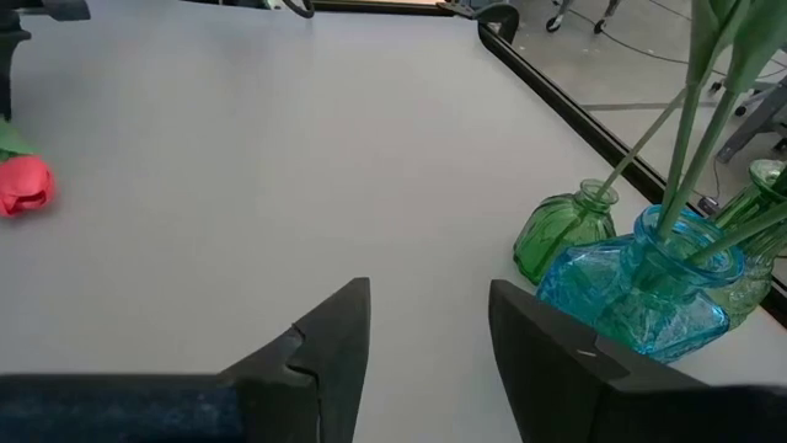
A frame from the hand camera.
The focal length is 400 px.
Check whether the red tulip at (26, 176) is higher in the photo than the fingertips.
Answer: Yep.
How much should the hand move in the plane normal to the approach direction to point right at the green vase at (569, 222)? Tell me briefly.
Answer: Go 11.4 cm right and 4.3 cm down.
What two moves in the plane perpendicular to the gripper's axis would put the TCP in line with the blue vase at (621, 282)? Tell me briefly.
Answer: Shift 9.9 cm right and 3.8 cm down.
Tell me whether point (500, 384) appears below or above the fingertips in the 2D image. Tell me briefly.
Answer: Point (500, 384) appears below the fingertips in the 2D image.
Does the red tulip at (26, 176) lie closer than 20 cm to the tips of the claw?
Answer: Nope.
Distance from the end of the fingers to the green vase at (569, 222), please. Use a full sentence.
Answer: The gap from the gripper tips to the green vase at (569, 222) is around 20.7 cm.
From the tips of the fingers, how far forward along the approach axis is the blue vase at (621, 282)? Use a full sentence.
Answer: Ignoring sideways offset, the blue vase at (621, 282) is ahead of the fingertips along the gripper's axis by 7.3 cm.
